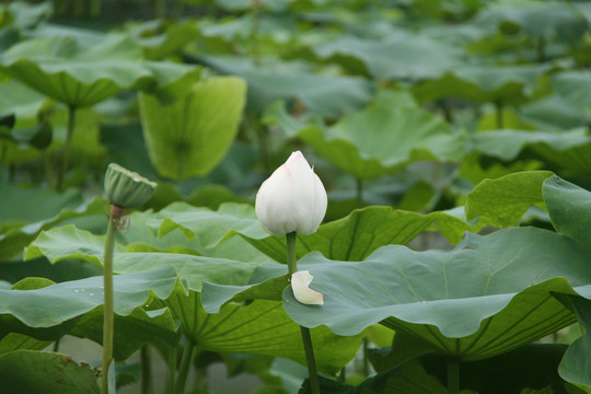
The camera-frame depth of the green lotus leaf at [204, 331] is one hundred eighty-six centimetres.
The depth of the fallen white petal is one hundred fifty-nine centimetres.
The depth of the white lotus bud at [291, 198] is one hundred fifty-nine centimetres.
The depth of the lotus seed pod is one hundred forty-six centimetres.
